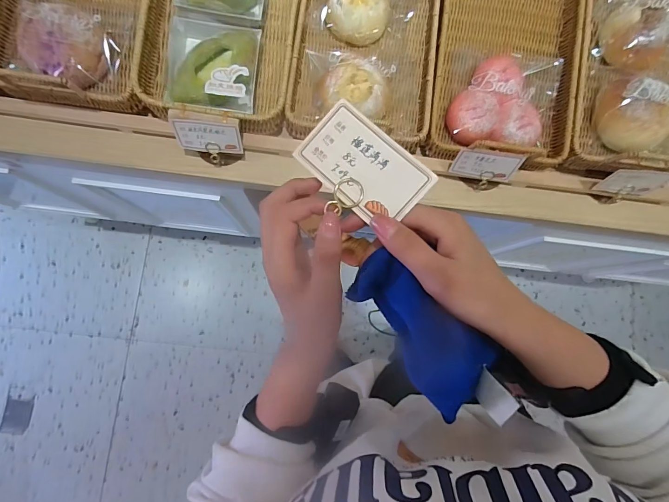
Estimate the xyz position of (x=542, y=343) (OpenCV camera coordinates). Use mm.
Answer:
(134, 60, 238)

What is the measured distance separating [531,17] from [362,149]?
51.5 centimetres

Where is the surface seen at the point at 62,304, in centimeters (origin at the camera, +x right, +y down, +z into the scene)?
(-92.3, 18.0, 124.8)

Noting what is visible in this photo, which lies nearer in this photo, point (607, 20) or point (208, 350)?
point (607, 20)

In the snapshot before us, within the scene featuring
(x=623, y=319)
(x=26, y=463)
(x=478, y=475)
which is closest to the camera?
(x=478, y=475)

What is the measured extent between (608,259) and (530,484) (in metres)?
1.131

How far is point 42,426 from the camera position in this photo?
3.951ft

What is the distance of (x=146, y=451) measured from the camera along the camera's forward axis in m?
1.208

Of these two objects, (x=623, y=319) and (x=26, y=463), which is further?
(x=623, y=319)

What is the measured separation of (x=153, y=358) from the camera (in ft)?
4.103

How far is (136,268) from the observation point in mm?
1297

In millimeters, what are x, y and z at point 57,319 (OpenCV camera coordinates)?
(-936, 231, 1244)

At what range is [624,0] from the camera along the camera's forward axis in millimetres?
539

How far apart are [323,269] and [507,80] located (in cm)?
46.1

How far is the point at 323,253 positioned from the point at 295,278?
2.7 cm

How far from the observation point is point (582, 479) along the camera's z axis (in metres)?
0.203

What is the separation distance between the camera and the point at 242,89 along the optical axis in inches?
18.87

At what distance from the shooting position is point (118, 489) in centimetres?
119.0

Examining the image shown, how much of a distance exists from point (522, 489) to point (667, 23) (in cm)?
66.3

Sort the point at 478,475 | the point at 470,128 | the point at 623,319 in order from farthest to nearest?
1. the point at 623,319
2. the point at 470,128
3. the point at 478,475

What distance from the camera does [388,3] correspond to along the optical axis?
0.538 meters

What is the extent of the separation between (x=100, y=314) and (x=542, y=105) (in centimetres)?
138.7

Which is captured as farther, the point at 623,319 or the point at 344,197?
the point at 623,319
